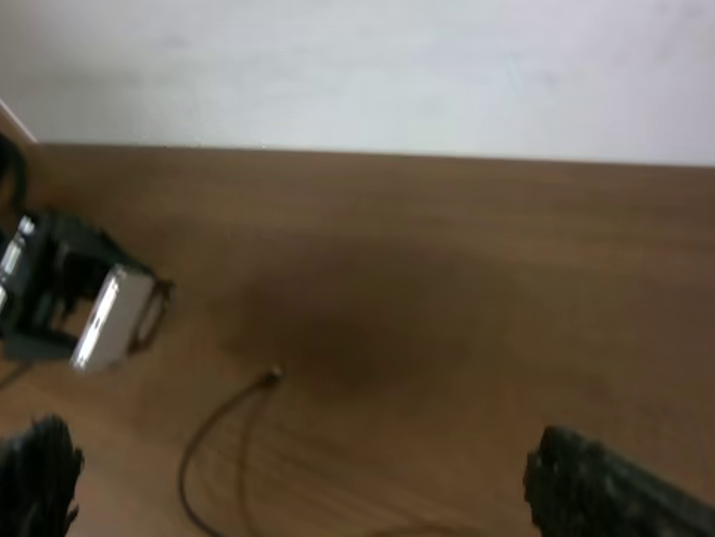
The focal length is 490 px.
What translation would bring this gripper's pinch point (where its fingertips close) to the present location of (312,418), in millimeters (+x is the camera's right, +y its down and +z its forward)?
(-30, 95, 321)

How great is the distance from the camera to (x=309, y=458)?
392mm

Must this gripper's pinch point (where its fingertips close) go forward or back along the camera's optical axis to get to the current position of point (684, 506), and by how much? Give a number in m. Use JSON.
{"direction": "back", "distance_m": 0.028}

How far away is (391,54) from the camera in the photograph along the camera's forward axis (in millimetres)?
533

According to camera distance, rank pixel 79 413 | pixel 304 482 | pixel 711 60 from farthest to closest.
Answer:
pixel 79 413, pixel 711 60, pixel 304 482

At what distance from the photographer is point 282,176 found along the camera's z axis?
659mm

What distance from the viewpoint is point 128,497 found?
398 mm

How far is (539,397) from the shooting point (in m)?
0.39

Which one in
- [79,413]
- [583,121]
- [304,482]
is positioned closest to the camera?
[304,482]

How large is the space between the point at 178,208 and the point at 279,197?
0.515 feet

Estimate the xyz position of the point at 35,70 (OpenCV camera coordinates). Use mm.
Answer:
(-554, -340, 771)

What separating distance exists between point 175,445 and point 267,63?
45.6 cm

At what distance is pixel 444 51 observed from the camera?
50.9cm

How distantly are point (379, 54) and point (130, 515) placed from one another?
0.52 m

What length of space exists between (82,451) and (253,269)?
253 millimetres

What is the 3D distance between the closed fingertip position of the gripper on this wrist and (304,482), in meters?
0.32

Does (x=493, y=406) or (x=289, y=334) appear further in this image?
(x=289, y=334)

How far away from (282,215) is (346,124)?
0.14m

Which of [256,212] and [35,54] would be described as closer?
[256,212]

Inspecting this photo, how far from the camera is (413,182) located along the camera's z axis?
591 millimetres

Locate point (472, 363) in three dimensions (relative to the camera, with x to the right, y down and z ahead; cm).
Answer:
(9.6, 8.0, 42.1)

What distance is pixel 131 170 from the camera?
2.522ft

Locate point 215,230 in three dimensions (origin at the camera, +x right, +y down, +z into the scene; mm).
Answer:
(-186, -49, 614)

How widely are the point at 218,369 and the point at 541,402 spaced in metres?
0.29

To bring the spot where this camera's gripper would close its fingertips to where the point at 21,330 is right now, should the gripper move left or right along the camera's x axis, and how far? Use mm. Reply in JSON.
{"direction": "left", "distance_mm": 239}

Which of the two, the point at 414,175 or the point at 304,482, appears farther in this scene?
the point at 414,175

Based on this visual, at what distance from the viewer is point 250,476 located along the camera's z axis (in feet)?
1.28
